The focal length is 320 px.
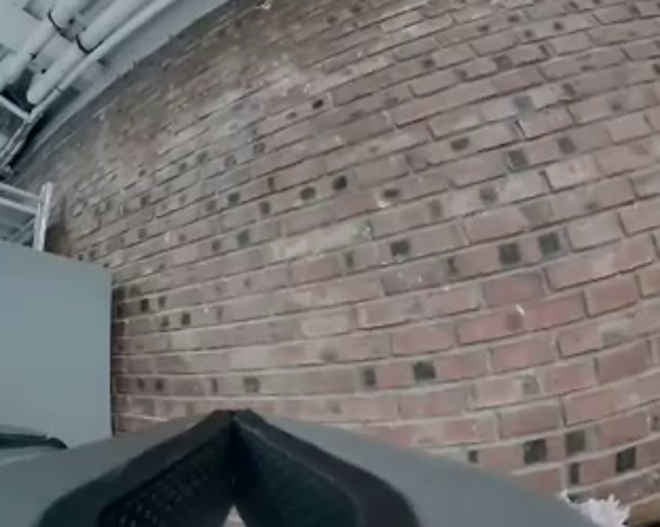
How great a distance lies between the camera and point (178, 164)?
0.893 m

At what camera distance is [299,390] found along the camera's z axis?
65.0 cm

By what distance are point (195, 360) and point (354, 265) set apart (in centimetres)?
45.4

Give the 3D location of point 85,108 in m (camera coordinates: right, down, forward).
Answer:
(-1.222, -0.829, 1.225)

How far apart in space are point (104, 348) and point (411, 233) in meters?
0.830

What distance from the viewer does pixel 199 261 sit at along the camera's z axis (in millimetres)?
792

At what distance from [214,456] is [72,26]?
5.555 ft

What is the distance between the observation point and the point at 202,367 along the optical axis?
2.377 ft

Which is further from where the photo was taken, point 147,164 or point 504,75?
point 147,164

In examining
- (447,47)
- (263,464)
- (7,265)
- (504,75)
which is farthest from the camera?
(447,47)

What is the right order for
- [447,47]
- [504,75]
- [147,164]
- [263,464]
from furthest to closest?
[147,164] → [447,47] → [504,75] → [263,464]

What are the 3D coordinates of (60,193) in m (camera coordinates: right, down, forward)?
(-1.250, -0.338, 1.128)

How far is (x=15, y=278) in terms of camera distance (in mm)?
496

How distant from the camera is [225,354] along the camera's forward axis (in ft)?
2.342

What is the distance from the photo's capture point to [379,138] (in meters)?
0.713

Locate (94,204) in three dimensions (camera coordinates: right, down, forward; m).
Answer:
(-0.909, -0.237, 1.007)

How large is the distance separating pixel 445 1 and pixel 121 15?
1.143 meters

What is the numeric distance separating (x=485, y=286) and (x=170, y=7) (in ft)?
4.990

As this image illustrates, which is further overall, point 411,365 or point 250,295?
point 250,295

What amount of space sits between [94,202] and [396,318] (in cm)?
116.4

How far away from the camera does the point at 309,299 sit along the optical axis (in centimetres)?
68.6

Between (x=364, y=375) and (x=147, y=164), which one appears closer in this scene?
(x=364, y=375)

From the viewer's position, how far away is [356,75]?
30.15 inches
